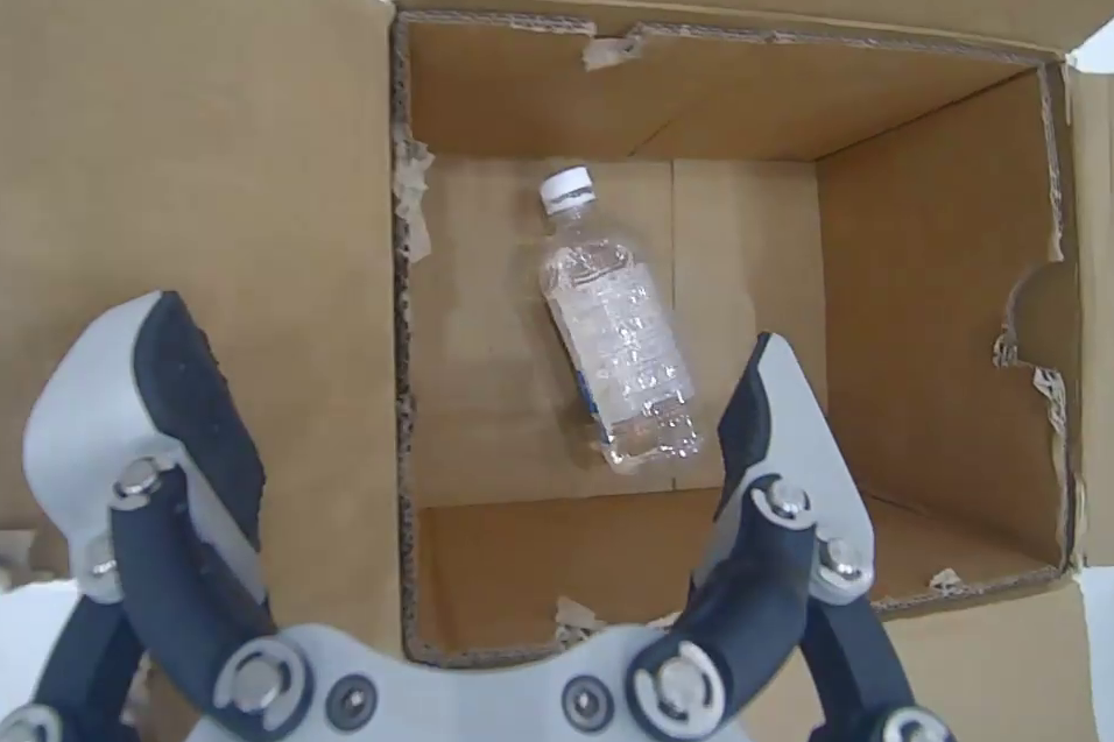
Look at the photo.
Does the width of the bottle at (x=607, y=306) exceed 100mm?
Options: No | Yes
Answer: No
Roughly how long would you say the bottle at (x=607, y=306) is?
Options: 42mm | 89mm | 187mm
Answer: 187mm
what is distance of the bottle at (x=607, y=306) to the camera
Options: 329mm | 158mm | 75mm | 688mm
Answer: 329mm
